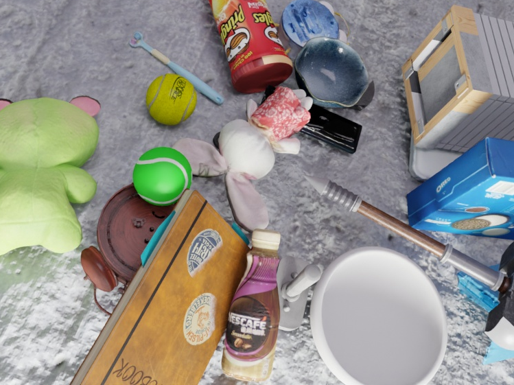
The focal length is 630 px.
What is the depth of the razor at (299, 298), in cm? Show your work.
Opposite edges: (302, 260), (283, 330)
True size parallel to the image plane ≈ 8.6 cm
Size in pixels = sqrt((302 - 283)^2 + (330 - 260)^2) = 73 px
Depth = focal length * true size / size in pixels = 630 * 8.6 / 73 = 74.2 cm
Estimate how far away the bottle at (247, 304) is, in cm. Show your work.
Opposite edges: (266, 229), (244, 380)
True size parallel to the image plane ≈ 17.5 cm
Size in pixels = sqrt((266 - 244)^2 + (380 - 229)^2) = 153 px
Depth = focal length * true size / size in pixels = 630 * 17.5 / 153 = 72.1 cm
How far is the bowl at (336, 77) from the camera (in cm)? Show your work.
Opposite edges: (295, 72), (367, 72)
True size parallel to the image plane ≈ 10.2 cm
Size in pixels = 367 - 295 = 72 px
Depth = focal length * true size / size in pixels = 630 * 10.2 / 72 = 89.2 cm
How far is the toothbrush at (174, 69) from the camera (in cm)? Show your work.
Opposite edges: (132, 37), (224, 99)
True size parallel to the image plane ≈ 15.3 cm
Size in pixels = sqrt((224 - 132)^2 + (99 - 37)^2) = 111 px
Depth = focal length * true size / size in pixels = 630 * 15.3 / 111 = 86.8 cm
